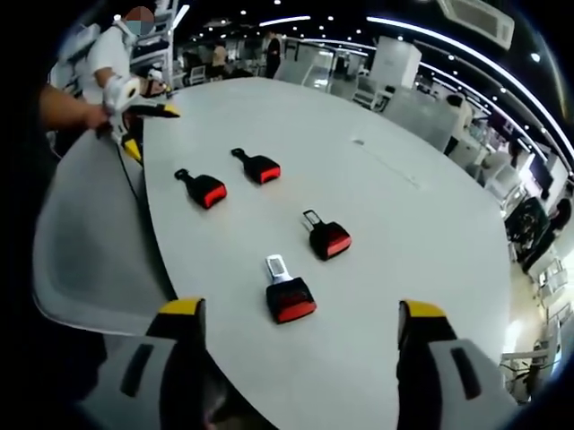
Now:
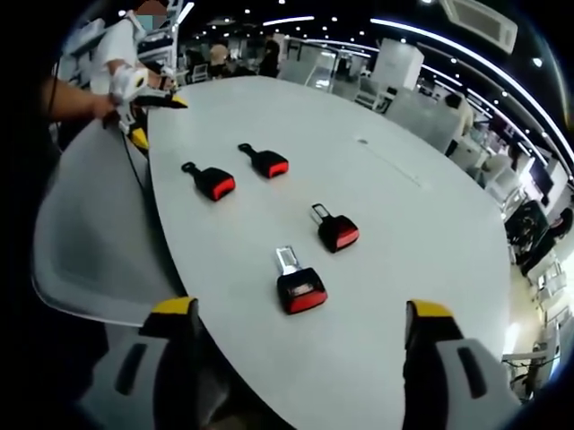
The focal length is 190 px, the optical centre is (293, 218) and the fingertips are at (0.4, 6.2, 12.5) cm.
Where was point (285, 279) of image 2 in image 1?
[274, 288]
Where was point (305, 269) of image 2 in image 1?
[294, 279]
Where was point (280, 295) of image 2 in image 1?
[269, 304]
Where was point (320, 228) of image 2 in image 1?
[311, 236]
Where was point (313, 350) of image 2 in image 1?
[303, 359]
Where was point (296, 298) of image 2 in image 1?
[285, 308]
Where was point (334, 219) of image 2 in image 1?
[326, 225]
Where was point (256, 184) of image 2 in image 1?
[249, 190]
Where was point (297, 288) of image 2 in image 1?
[285, 298]
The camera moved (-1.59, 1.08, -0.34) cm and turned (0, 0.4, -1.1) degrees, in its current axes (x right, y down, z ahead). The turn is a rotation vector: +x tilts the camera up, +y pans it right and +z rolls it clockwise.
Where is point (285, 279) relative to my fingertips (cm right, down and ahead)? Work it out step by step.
In image 1: (274, 288)
Lens distortion: small
Corrected for the turn = (274, 288) rotated by (0, -0.4, 1.1) degrees = (271, 288)
Disparity in x = 271 − 285 = -14 px
Pixels from centre = 271 − 293 = -22 px
Depth = (focal length × move right − pixels from centre × move ahead) / disparity = (190 × (-1.59) − (-22) × (-0.34)) / (-14) = (-302.1 − 7.48) / (-14) = -309.58 / (-14) = 22.1 cm
Right of the camera ≈ -1.0 cm
Down from the camera ≈ 7.3 cm
From the fingertips = (right, down, depth) − fingertips = (-1.0, 7.3, 22.1) − (0.4, 6.2, 12.5) = (-1.4, 1.1, 9.6) cm
Would closing now pinch that exact spot? no
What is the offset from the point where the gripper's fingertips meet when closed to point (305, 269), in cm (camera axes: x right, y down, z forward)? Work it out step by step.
In image 1: (294, 279)
Lens distortion: small
Corrected for the turn = (294, 279) rotated by (0, -0.4, 1.1) degrees = (292, 279)
Disparity in x = 292 − 305 = -13 px
Pixels from centre = 292 − 293 = -1 px
Depth = (focal length × move right − pixels from centre × move ahead) / disparity = (190 × (-1.59) − (-1) × (-0.34)) / (-13) = (-302.1 − 0.34) / (-13) = -302.44 / (-13) = 23.3 cm
Right of the camera = (x − centre x) × depth / focal length = (305 − 293) × 23.3 / 190 = 1.5 cm
Down from the camera = (y − centre y) × depth / focal length = (269 − 218) × 23.3 / 190 = 6.3 cm
From the fingertips = (right, down, depth) − fingertips = (1.5, 6.3, 23.3) − (0.4, 6.2, 12.5) = (1.1, 0.1, 10.8) cm
Would closing now pinch that exact spot? no
